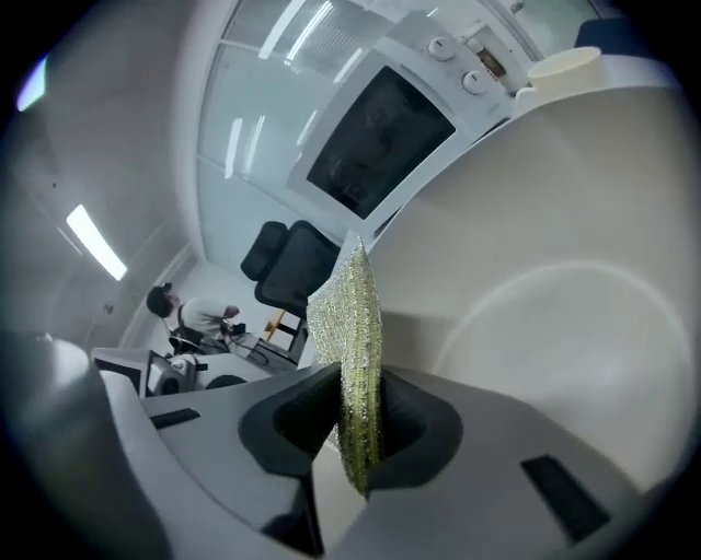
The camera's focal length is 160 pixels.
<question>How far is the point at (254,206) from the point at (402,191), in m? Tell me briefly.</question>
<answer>Looks like 1.81 metres.</answer>
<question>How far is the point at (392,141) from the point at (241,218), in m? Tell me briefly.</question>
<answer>Looks like 2.11 metres.</answer>
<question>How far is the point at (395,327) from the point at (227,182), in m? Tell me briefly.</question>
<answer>Looks like 2.08 metres.</answer>
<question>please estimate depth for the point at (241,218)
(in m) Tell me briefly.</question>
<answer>About 1.71 metres.</answer>
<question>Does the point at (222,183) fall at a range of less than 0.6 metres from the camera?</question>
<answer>nope</answer>
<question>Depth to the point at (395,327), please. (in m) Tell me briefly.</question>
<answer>About 0.14 metres from the camera.</answer>
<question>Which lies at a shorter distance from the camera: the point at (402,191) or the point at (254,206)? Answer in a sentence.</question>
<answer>The point at (402,191) is the nearer one.</answer>
